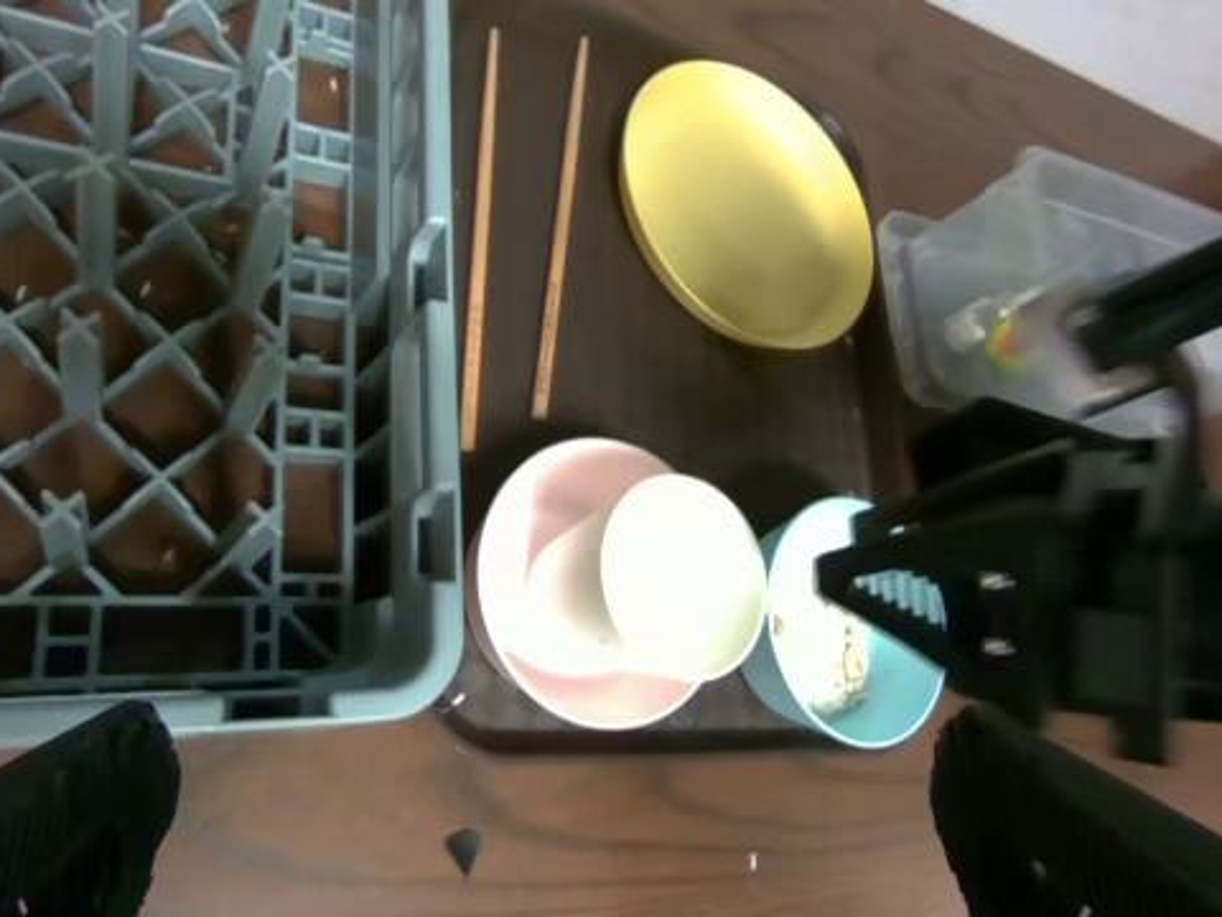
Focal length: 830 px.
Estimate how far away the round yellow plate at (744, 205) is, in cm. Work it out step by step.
Physical size ≈ 18.5 cm
Opposite edges: (650, 82), (839, 334)
Apparent size = √((839 − 650)² + (334 − 82)²) = 315 px
Depth = focal length × physical size / apparent size = 830 × 18.5 / 315 = 48.7 cm
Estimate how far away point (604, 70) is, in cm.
47.9
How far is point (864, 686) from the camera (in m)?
0.438
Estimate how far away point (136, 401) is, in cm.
31.3
